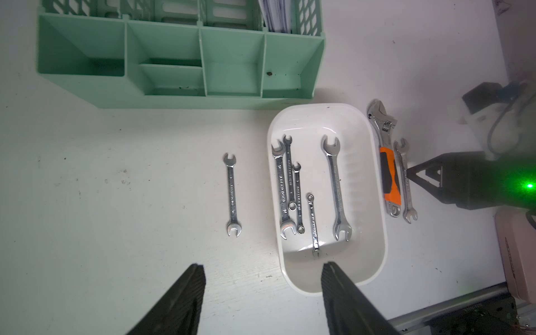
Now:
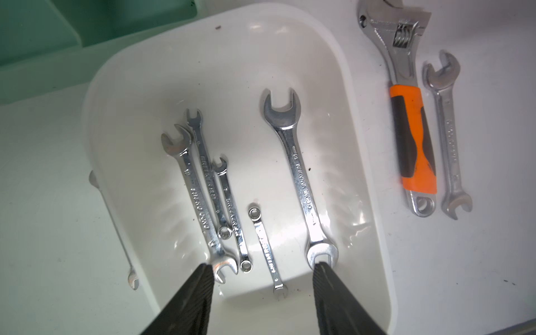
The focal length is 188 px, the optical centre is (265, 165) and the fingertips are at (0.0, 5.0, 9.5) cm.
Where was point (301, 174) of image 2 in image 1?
[337, 181]
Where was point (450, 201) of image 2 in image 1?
[407, 212]
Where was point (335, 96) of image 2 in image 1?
[364, 144]
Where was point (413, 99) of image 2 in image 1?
[390, 155]
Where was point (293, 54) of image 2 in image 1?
[345, 123]
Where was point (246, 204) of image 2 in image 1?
[306, 192]
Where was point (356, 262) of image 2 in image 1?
[363, 235]
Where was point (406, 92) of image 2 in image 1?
[387, 151]
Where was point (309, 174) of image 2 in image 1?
[340, 182]
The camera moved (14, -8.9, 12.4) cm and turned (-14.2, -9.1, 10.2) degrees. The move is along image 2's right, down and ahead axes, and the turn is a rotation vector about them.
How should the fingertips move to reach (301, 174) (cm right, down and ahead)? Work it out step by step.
In image 1: (337, 181)
Lens distortion: small
Corrected for the turn = (337, 181) rotated by (14.2, 9.1, -10.2) degrees = (373, 116)
Shift in x = 373 - 301 = 72 px
Pixels from centre = 373 - 265 = 108 px
Depth = (focal length * move right - pixels from centre * move ahead) / shift = (188 * 14 - 108 * 12.4) / 72 = (2632 - 1339.2) / 72 = 1292.8 / 72 = 18.0 cm
Right of the camera = (x - centre x) * depth / focal length = (301 - 265) * 18.0 / 188 = 3.4 cm
Down from the camera = (y - centre y) * depth / focal length = (174 - 165) * 18.0 / 188 = 0.9 cm
Offset = (right, down, depth) - fingertips = (3.4, 0.9, 18.0) - (0.0, 5.0, 9.5) = (3.4, -4.1, 8.5) cm
Between the fingers? no
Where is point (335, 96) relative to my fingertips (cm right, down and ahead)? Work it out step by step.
In image 1: (364, 144)
Lens distortion: small
Corrected for the turn = (364, 144) rotated by (14.2, 9.1, -10.2) degrees = (405, 65)
Shift in x = 405 - 335 = 70 px
Pixels from centre = 405 - 265 = 140 px
Depth = (focal length * move right - pixels from centre * move ahead) / shift = (188 * 14 - 140 * 12.4) / 70 = (2632 - 1736) / 70 = 896 / 70 = 12.8 cm
Right of the camera ~ 4.8 cm
Down from the camera ~ -4.4 cm
Offset = (right, down, depth) - fingertips = (4.8, -4.4, 12.8) - (0.0, 5.0, 9.5) = (4.8, -9.4, 3.3) cm
Between the fingers? no
